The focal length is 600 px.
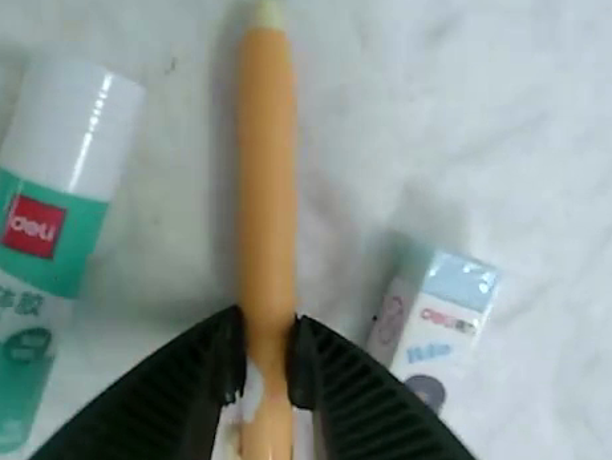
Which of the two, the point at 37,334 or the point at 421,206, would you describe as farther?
the point at 421,206

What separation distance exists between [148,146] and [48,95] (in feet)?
0.068

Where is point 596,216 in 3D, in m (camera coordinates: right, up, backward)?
(0.067, 0.003, -0.140)

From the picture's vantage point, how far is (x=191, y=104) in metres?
0.119

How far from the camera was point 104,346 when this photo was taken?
123 millimetres

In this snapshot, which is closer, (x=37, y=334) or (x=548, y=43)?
(x=37, y=334)

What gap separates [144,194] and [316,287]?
41mm

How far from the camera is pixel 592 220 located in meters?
0.140

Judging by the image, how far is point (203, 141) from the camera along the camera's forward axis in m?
0.121

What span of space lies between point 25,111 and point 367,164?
0.067m

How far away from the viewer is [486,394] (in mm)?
142

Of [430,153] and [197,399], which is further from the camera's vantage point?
[430,153]

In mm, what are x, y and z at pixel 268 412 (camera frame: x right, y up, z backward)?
(-7, -37, -120)

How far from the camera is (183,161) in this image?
12.1 cm

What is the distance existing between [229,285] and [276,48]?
49 millimetres

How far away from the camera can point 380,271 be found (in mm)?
132

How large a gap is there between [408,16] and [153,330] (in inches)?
3.31

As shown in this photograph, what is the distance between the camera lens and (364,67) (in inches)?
4.91

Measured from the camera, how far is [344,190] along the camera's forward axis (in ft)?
0.420

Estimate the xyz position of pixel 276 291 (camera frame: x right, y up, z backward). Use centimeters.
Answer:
(-0.6, -1.3, -12.1)
